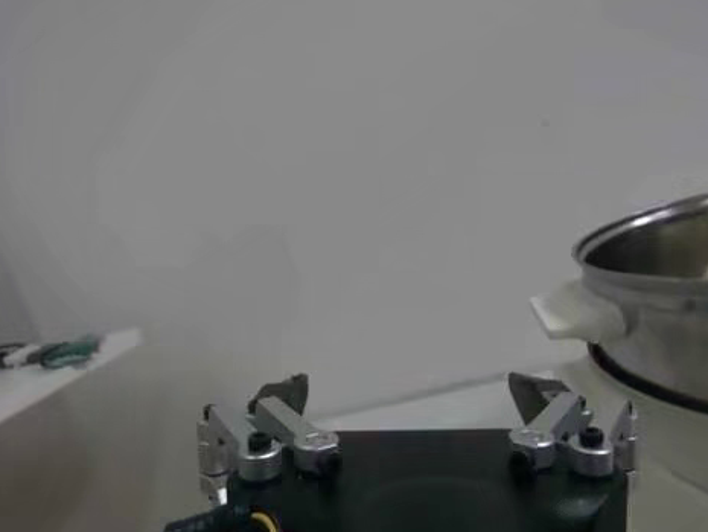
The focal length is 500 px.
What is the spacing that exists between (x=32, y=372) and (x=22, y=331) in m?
0.31

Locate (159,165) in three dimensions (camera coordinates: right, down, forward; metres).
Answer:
(-0.271, -0.140, 0.714)

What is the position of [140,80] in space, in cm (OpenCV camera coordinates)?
(-29.0, -25.3, 69.6)

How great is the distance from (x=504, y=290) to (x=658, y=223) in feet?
0.91

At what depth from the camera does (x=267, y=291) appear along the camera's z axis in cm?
72.4

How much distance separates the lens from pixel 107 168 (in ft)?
2.38

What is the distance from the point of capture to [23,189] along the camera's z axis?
0.75 metres

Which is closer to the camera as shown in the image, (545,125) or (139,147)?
(545,125)

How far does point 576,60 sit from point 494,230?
23.8cm

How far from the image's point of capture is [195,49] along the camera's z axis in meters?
0.68

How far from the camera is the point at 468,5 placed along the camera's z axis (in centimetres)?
62.0

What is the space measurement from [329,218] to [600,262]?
39.2cm

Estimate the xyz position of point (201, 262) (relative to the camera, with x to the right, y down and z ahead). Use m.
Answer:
(-0.217, -0.004, 0.730)

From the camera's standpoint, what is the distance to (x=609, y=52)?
606 mm

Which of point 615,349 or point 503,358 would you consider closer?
point 615,349

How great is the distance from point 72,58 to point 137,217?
22.9cm

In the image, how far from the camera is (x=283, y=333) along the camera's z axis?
0.73 m

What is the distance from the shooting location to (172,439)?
0.79 meters

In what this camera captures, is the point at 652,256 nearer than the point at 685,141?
Yes

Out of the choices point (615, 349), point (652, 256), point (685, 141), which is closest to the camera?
point (615, 349)

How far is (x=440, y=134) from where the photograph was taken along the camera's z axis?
2.145 feet

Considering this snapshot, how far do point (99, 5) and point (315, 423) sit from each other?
64.4 cm

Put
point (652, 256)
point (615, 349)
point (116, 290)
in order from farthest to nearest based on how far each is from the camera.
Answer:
point (116, 290) → point (652, 256) → point (615, 349)
